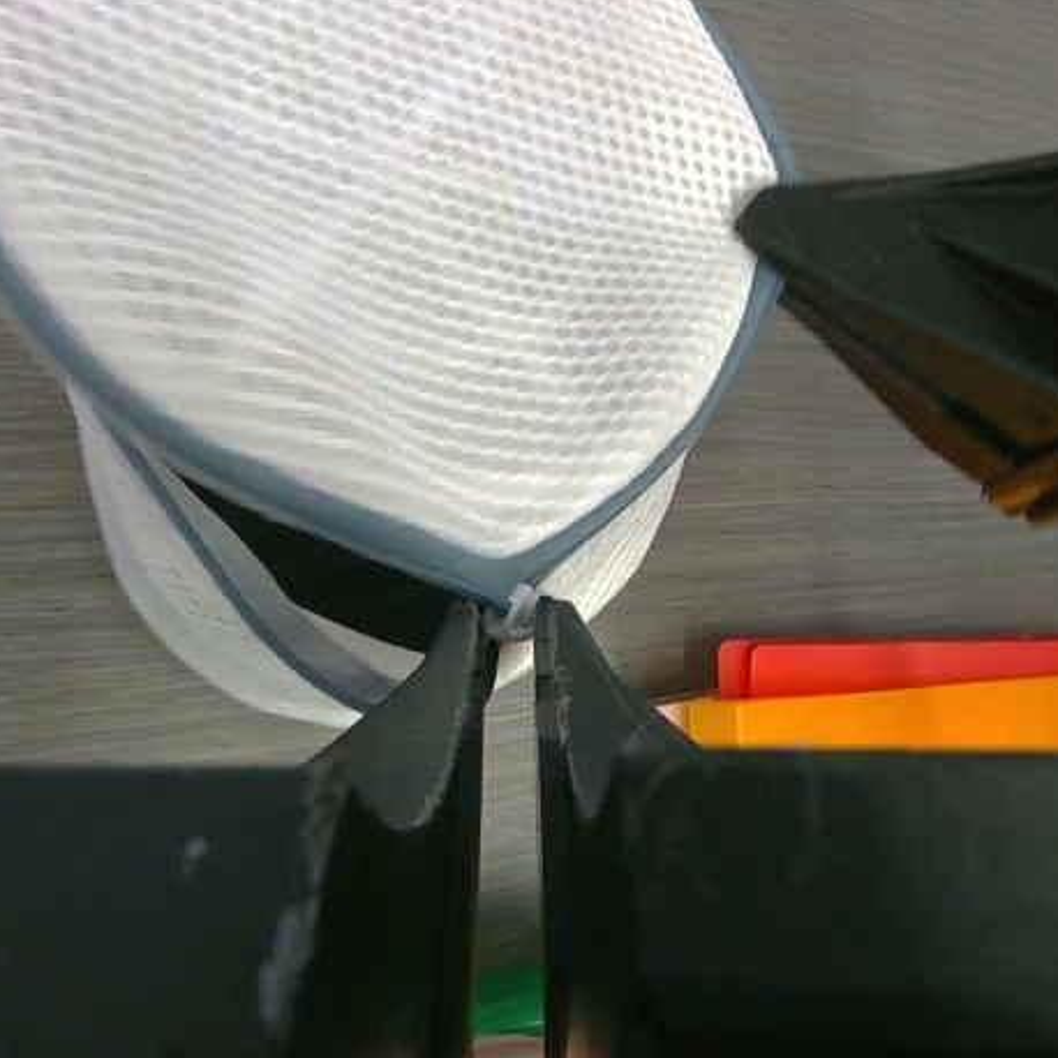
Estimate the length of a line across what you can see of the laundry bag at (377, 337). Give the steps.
Actual size ~ 12.9 cm
Endpoints: (26, 337), (754, 337)
Size in pixels = 754 - 26 = 728 px
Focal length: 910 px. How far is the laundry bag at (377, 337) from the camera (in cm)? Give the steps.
Distance from the camera = focal length * actual size / size in pixels = 910 * 12.9 / 728 = 16.1 cm
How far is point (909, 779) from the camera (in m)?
0.034
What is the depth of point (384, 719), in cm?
9.5
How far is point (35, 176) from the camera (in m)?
0.128
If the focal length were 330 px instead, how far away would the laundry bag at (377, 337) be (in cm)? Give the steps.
Distance from the camera = focal length * actual size / size in pixels = 330 * 12.9 / 728 = 5.8 cm
